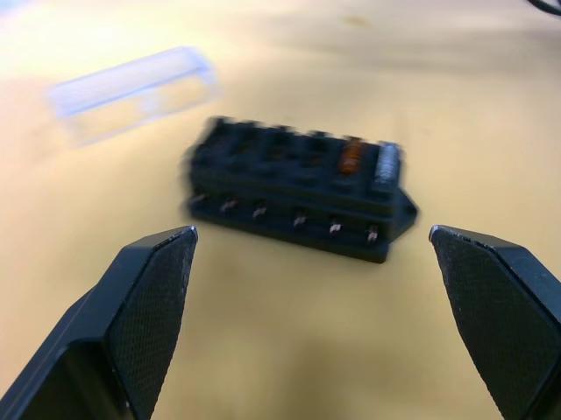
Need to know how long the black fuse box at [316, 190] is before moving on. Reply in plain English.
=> Along its longest axis, the black fuse box at [316, 190] measures 4.0 inches.
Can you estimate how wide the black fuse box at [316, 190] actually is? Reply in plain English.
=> The breadth of the black fuse box at [316, 190] is about 2.0 inches.
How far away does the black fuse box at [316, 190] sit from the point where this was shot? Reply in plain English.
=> The black fuse box at [316, 190] sits 5.5 inches from the camera.
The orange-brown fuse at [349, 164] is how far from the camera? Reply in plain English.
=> The camera is separated from the orange-brown fuse at [349, 164] by 5.7 inches.
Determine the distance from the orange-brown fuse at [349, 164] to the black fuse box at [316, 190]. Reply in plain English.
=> Measured point to point, the orange-brown fuse at [349, 164] and the black fuse box at [316, 190] are 0.7 inches apart.
